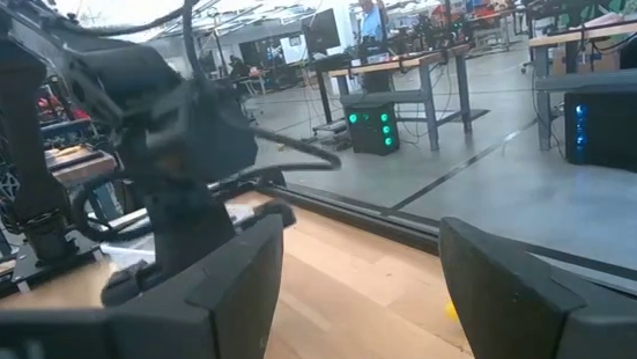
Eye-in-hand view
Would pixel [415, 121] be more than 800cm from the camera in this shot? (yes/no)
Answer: No.
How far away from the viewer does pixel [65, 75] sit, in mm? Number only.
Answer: 342
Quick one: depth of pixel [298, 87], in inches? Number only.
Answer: 195.6
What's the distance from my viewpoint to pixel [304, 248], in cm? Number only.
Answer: 53.3
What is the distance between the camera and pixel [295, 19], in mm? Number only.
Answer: 4669
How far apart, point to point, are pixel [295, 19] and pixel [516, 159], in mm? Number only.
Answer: 3160
